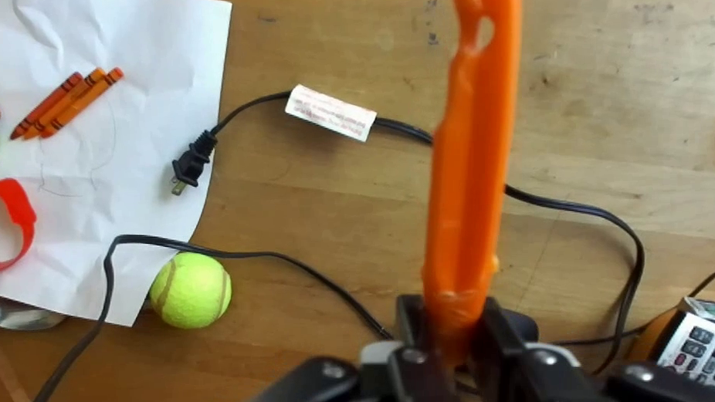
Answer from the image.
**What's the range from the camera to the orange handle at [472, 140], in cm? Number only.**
13.0

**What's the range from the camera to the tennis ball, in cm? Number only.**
43.7

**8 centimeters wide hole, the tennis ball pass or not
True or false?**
True

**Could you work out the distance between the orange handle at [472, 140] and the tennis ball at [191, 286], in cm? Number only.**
34.2

